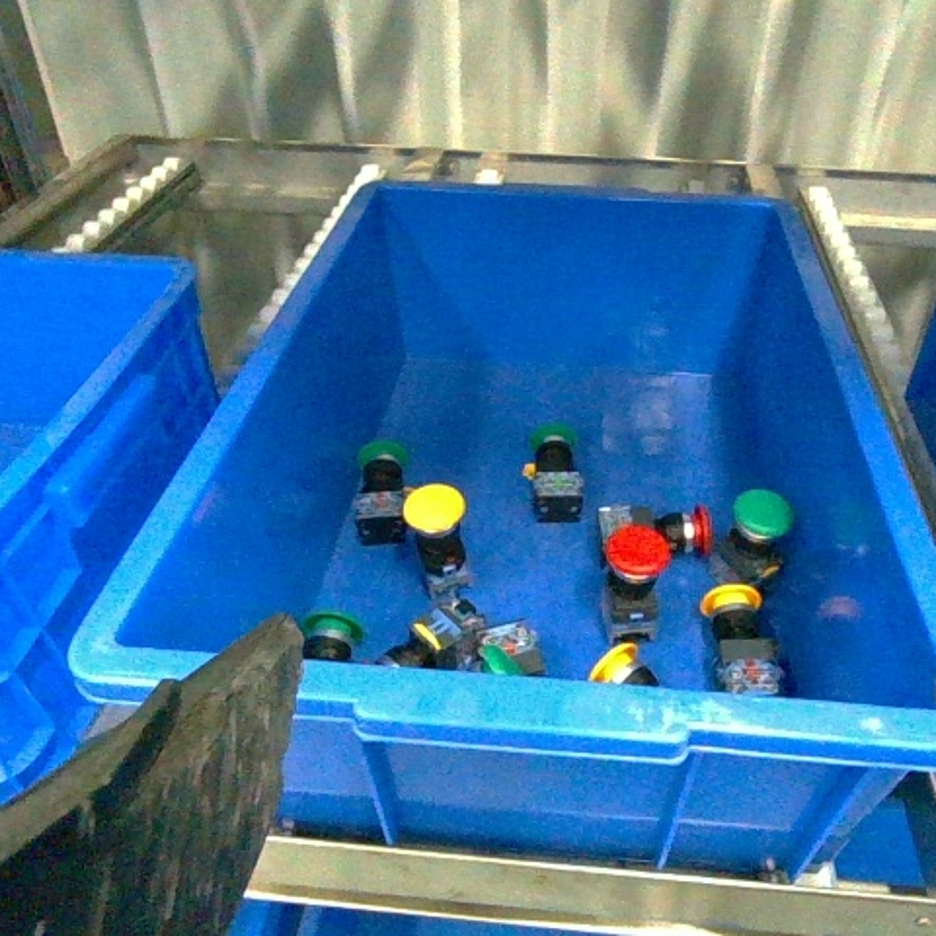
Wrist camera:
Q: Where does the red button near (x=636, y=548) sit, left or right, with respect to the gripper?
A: right
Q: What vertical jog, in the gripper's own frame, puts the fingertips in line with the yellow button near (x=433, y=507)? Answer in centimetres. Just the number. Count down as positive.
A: 20.4
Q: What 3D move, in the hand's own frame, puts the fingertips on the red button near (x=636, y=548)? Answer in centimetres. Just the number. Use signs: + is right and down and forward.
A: 4.9, 21.2, 32.3
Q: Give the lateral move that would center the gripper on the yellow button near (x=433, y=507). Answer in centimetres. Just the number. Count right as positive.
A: -8.1
